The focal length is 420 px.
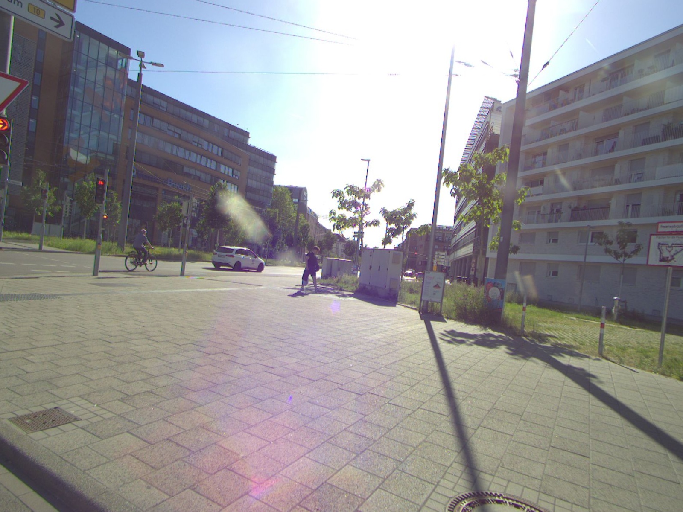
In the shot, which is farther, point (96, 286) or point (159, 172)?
point (159, 172)

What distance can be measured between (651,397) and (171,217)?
175ft

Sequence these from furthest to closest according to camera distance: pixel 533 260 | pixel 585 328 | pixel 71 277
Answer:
pixel 533 260
pixel 585 328
pixel 71 277

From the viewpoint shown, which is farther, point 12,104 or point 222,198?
point 222,198

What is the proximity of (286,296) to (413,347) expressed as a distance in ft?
23.4

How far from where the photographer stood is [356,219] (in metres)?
26.2

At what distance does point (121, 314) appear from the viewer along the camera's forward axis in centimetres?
752

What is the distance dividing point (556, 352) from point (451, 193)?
26.2ft

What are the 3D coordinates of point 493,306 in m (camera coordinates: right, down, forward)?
(4.23, 1.36, 11.77)

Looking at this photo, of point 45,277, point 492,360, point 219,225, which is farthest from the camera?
point 219,225

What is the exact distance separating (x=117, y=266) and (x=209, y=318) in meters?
14.2

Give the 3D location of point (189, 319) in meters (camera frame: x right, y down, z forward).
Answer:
(-2.80, 1.12, 7.68)

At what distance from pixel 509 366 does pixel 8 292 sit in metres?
10.1

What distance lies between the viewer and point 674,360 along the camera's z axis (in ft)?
26.8

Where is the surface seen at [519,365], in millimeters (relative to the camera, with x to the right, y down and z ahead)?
(2820, 1676, 6654)

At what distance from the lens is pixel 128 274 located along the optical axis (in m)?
17.1

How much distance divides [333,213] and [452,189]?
10428 millimetres

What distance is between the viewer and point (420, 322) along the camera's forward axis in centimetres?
1065

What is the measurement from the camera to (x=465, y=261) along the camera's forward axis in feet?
224

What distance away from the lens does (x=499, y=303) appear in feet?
38.0

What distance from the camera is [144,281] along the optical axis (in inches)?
556

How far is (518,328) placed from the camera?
11535 mm

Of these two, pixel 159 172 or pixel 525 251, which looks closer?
pixel 525 251
